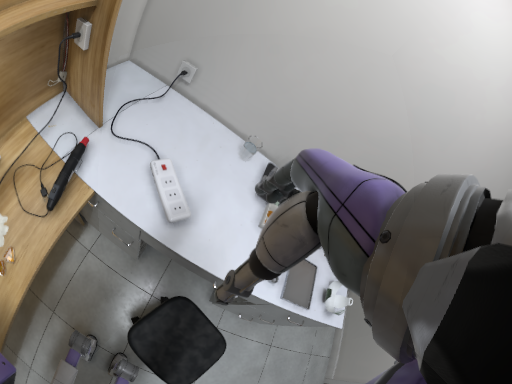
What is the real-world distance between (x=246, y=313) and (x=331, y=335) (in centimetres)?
123.0

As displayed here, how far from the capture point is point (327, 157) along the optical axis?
10.6 centimetres

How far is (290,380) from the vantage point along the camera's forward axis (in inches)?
44.41

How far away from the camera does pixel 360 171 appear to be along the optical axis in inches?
3.15

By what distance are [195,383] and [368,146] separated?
166.8 cm

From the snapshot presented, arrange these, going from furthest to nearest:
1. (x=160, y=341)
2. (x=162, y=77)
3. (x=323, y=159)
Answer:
(x=162, y=77) > (x=160, y=341) > (x=323, y=159)

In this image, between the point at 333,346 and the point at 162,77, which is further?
the point at 333,346

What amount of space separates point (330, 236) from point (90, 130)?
0.790 meters

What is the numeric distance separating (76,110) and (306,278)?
3.720ft

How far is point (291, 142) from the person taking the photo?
2.929 feet

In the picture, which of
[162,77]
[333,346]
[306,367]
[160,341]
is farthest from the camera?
[333,346]

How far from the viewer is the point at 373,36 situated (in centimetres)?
46.4

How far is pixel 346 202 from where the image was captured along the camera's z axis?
6.8cm

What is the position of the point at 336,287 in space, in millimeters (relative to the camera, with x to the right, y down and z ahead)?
(372, 441, 809)

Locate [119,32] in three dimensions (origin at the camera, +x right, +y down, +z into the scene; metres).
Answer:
(-0.617, -0.721, 0.555)

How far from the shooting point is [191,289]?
1168 mm

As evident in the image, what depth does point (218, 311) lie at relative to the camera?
118.7cm

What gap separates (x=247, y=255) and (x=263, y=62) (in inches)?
28.39

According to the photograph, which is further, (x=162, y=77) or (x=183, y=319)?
(x=162, y=77)

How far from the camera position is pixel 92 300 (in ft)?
2.531

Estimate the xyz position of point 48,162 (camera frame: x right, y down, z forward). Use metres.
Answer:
(-0.649, -0.092, 0.385)

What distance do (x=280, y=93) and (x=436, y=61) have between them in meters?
0.660
